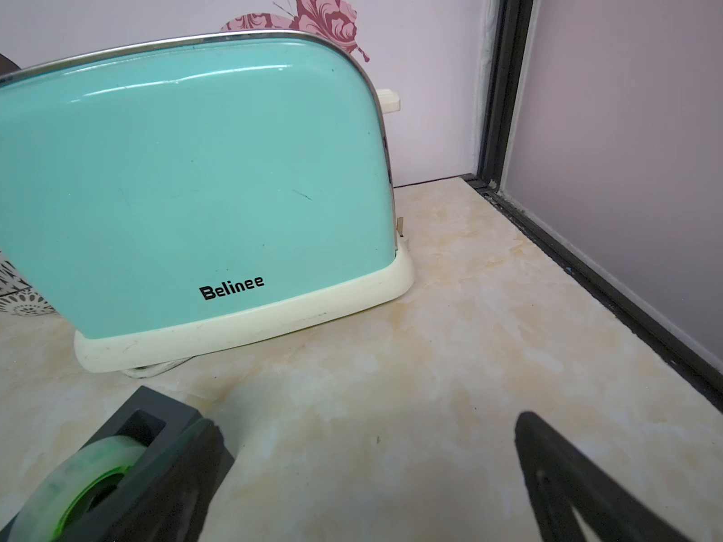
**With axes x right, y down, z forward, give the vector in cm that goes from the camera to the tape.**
[-11.9, 8.6, 12.9]

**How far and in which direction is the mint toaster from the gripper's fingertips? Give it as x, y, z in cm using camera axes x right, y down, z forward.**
[-11.6, -9.7, 8.4]

